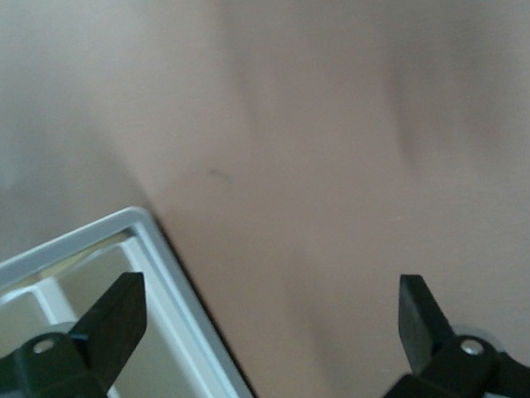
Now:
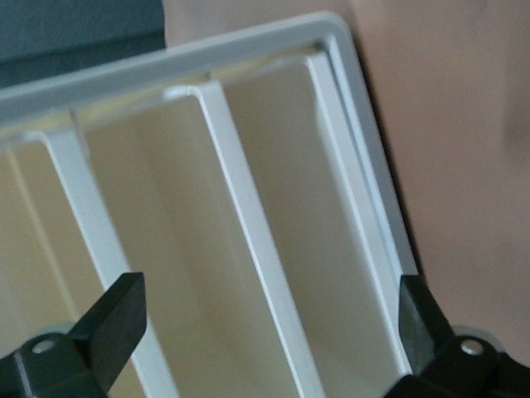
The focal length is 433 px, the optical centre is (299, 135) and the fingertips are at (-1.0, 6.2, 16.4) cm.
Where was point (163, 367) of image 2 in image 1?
out of view
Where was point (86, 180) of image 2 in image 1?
out of view
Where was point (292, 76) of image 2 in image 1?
[111, 258]
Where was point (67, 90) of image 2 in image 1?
out of view
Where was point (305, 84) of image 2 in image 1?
[123, 263]
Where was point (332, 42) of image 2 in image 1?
[139, 227]
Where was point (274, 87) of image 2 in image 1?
[96, 273]
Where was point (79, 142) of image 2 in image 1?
out of view
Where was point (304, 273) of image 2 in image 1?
out of view
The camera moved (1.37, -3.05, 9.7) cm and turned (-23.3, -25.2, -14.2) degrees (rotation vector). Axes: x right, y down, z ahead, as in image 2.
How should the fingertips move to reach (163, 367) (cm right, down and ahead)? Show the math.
In image 1: out of view, so can't triangulate
Depth ≈ 19.3 cm
Right of the camera ≈ -6.1 cm
Down from the camera ≈ 10.5 cm
Offset = (right, down, depth) - fingertips = (-6.1, 10.5, 19.3) - (-1.0, 6.2, 16.4) = (-5.1, 4.3, 2.9) cm
Between the fingers? no
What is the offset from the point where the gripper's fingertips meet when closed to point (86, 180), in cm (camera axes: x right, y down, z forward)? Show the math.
In image 1: out of view, so can't triangulate
Depth ≈ 18.1 cm
Right of the camera = (x - centre x) · depth / focal length = (86 - 299) · 18.1 / 433 = -8.9 cm
Down from the camera = (y - centre y) · depth / focal length = (180 - 135) · 18.1 / 433 = 1.9 cm
Offset = (right, down, depth) - fingertips = (-8.9, 1.9, 18.1) - (-1.0, 6.2, 16.4) = (-7.9, -4.3, 1.7) cm
Between the fingers? no
